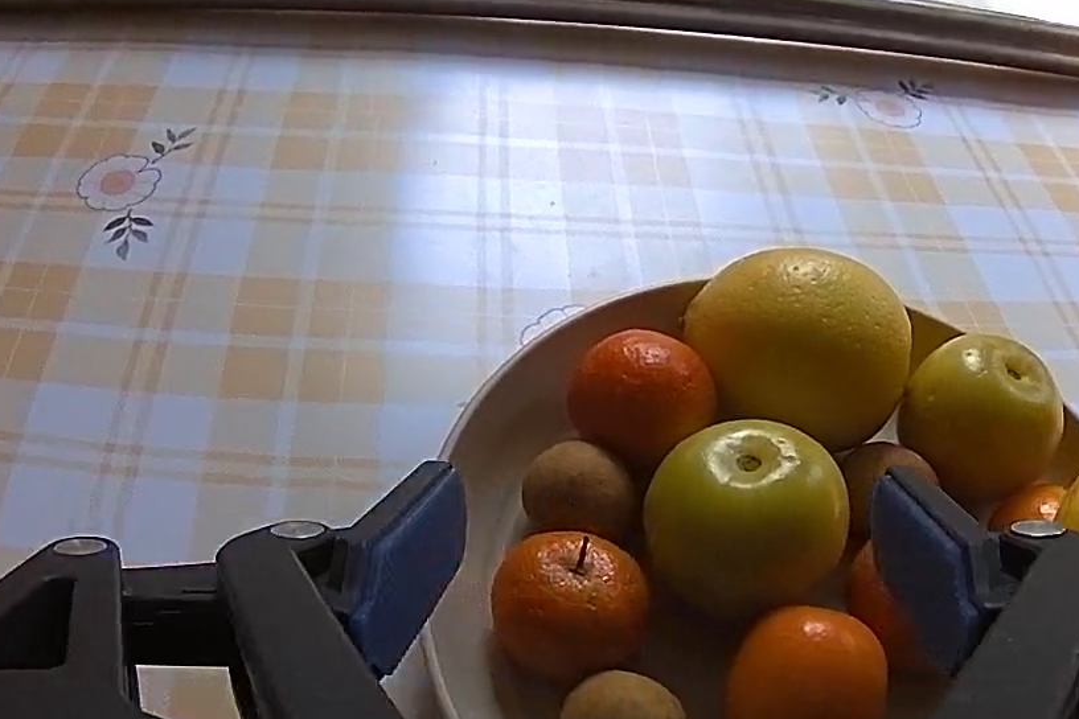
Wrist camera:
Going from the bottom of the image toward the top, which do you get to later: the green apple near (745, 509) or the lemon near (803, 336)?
the lemon
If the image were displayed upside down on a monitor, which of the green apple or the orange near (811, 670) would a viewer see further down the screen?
the green apple
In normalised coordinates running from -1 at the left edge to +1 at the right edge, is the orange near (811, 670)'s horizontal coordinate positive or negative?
positive
